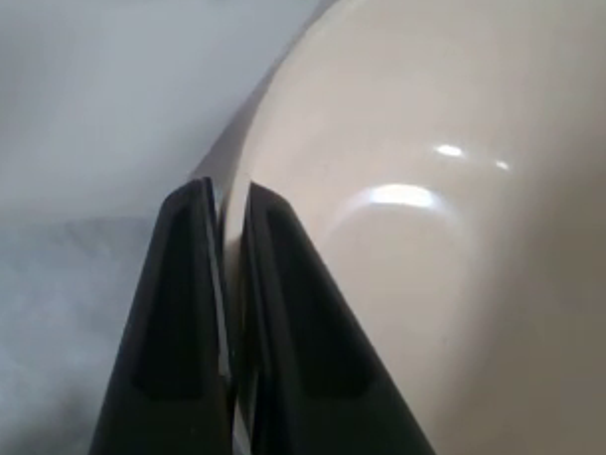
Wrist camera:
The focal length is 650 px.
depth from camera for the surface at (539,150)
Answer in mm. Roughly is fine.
180 millimeters
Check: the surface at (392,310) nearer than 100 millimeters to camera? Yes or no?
no
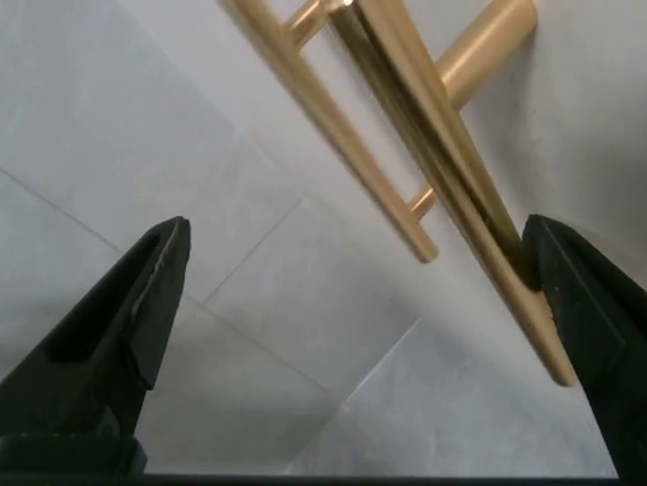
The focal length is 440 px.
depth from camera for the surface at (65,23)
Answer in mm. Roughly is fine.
438 millimeters
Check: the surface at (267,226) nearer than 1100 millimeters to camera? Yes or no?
yes
